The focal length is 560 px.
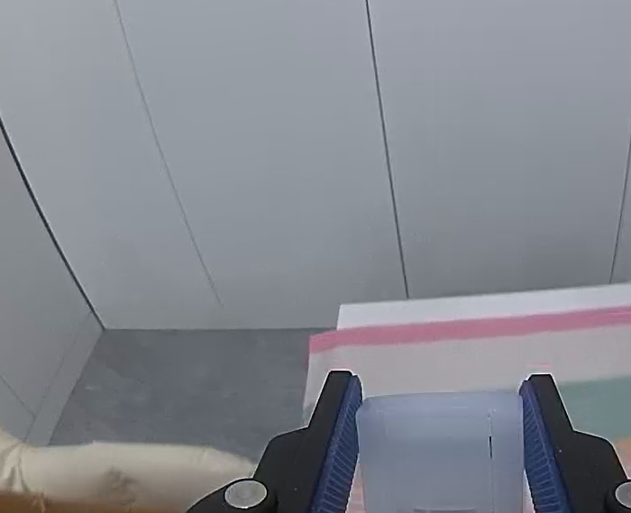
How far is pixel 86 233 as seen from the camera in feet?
4.26

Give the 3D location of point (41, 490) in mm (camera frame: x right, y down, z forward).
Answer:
(-330, 262, 548)

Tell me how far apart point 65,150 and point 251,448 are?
0.76m

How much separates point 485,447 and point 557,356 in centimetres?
54.9

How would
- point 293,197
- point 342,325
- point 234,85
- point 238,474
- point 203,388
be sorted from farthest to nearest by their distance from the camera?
point 203,388 → point 293,197 → point 234,85 → point 342,325 → point 238,474

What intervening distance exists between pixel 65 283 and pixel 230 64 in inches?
30.94

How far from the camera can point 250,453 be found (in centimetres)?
111.1

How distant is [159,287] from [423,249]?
0.67 m

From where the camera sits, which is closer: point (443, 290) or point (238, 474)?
point (238, 474)

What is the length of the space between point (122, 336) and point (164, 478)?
1043mm

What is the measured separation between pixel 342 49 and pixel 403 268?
1.620 feet

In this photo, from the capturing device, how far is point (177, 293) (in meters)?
1.36

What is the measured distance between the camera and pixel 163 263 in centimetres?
131.0

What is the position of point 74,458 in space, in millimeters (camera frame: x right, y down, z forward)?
(-278, 218, 549)

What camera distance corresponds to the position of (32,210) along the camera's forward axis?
4.136ft

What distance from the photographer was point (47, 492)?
54.3cm

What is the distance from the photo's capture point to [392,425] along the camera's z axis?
0.404ft

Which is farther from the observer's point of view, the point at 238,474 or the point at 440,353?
the point at 440,353

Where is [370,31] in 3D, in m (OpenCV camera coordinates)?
(0.081, -0.374, 0.868)

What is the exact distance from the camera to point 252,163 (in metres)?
1.08

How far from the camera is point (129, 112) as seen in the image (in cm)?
105.6

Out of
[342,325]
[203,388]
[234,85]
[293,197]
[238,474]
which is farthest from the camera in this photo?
[203,388]
